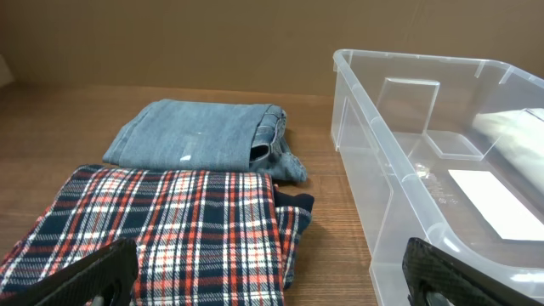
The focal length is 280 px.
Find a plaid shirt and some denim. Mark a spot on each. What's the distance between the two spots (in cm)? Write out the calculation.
Plaid shirt: pixel (197, 216), depth ≈ 25.5 cm
Denim: pixel (182, 135), depth ≈ 37.0 cm
Gap in the image plane ≈ 9.7 cm
Depth gap = 37.0 - 25.5 = 11.5 cm
Distance = √(gap in the image plane² + depth gap²) = √(9.7² + 11.5²) = 15.0 cm
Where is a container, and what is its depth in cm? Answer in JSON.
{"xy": [437, 115], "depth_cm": 47.9}
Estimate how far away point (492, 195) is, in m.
0.368
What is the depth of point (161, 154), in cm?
34.4
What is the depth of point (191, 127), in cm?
38.9
